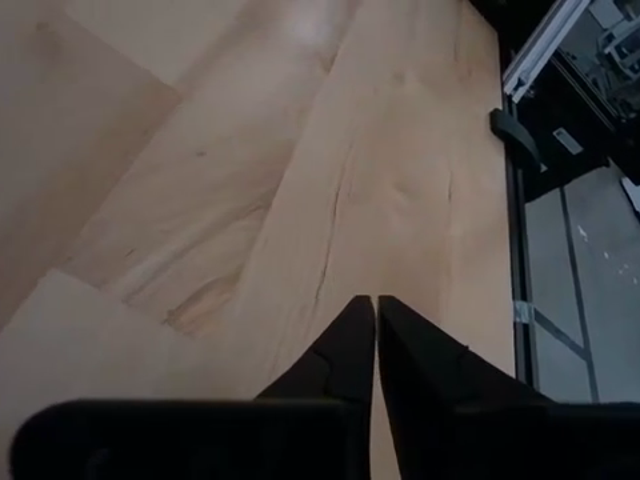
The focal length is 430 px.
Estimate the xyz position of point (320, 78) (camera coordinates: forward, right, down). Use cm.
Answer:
(22.3, 0.1, -8.3)

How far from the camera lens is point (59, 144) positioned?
0.426 feet

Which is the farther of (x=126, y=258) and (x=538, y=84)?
(x=538, y=84)

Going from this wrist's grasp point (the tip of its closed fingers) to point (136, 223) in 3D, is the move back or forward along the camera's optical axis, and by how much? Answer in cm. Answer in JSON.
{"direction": "forward", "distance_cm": 2.4}

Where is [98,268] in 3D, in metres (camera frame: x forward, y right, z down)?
(0.121, -0.061, 0.008)

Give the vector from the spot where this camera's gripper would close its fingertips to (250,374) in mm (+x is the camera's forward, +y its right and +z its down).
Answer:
(25, -36, 21)

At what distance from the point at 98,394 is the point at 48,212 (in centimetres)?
5.1

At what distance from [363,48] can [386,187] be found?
10.3 cm

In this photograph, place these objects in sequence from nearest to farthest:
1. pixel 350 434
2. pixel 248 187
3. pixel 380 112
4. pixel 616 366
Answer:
pixel 350 434, pixel 248 187, pixel 380 112, pixel 616 366

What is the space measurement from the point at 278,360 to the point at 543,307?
2.163m

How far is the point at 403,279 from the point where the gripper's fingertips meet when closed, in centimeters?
8.9

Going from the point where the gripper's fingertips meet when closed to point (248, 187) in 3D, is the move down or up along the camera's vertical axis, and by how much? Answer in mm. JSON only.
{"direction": "up", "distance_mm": 40}

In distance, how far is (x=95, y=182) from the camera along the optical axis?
131 mm

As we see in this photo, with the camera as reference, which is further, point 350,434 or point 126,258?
point 126,258

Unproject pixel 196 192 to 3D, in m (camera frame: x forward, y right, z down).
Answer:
(0.150, -0.042, -0.016)

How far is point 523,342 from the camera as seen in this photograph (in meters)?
0.231

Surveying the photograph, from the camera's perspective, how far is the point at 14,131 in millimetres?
124

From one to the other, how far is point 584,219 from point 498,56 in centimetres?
292.2

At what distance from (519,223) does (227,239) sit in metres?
0.219

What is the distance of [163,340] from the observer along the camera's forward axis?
4.84 inches

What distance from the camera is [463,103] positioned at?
32.0 centimetres

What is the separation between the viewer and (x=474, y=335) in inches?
8.17

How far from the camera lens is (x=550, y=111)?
478mm

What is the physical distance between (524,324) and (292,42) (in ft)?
0.652

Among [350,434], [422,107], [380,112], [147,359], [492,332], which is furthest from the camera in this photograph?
[422,107]

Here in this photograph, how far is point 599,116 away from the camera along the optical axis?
18.93 inches

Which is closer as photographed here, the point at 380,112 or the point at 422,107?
the point at 380,112
